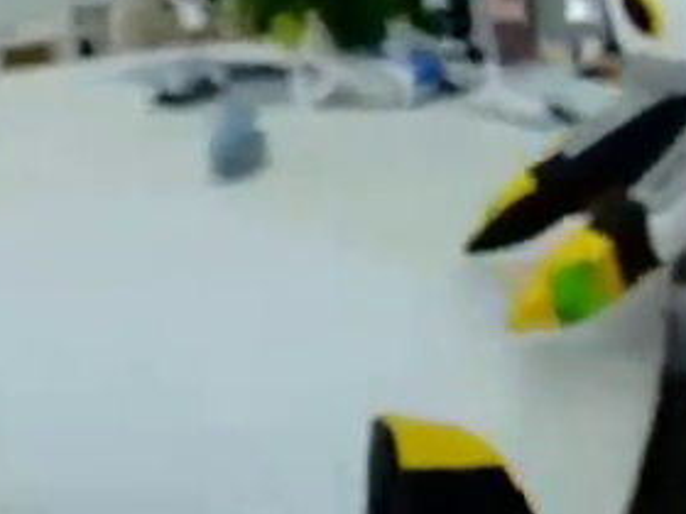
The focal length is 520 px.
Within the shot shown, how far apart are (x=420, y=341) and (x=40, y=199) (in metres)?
0.266

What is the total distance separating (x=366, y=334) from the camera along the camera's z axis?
0.216m

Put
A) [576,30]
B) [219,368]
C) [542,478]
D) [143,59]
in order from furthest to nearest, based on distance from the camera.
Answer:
[576,30] → [143,59] → [219,368] → [542,478]

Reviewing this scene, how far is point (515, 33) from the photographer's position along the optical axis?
76.9cm

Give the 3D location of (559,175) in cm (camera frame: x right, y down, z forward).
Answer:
(11.1, -3.5, 24.4)

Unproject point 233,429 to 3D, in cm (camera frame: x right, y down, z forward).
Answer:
(-3.2, 5.6, 16.1)

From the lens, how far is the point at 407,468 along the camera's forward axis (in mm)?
92

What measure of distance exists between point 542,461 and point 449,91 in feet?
2.096

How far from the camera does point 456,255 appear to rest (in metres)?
0.285

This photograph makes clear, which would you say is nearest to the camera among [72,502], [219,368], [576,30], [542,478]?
[72,502]

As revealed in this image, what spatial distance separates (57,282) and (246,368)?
108 millimetres

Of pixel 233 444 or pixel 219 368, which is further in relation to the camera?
pixel 219 368

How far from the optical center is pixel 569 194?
24.2 centimetres

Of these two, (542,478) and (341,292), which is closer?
(542,478)

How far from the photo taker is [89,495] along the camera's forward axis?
0.127 metres

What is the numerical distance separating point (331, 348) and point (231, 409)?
0.051m

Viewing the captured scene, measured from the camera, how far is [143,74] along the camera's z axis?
82.8 centimetres

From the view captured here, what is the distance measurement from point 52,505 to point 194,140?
38.6cm

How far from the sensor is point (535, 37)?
0.893 m

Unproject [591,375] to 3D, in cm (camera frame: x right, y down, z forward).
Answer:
(10.7, 5.0, 19.7)

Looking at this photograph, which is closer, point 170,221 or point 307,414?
point 307,414

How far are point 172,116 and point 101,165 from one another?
0.180 m

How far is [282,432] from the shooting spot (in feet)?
0.536
